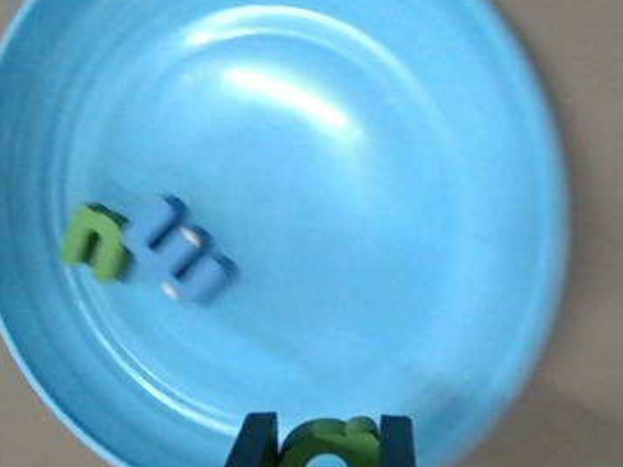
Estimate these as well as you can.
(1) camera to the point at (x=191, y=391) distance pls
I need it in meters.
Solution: 0.250 meters
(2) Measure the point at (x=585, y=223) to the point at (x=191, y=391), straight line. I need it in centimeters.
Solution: 15.0 centimeters
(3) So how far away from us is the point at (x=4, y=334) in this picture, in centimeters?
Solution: 24.7 centimeters
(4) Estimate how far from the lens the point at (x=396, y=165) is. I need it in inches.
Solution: 8.6 inches
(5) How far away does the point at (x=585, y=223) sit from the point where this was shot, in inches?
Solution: 8.2 inches
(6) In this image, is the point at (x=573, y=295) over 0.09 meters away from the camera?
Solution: Yes
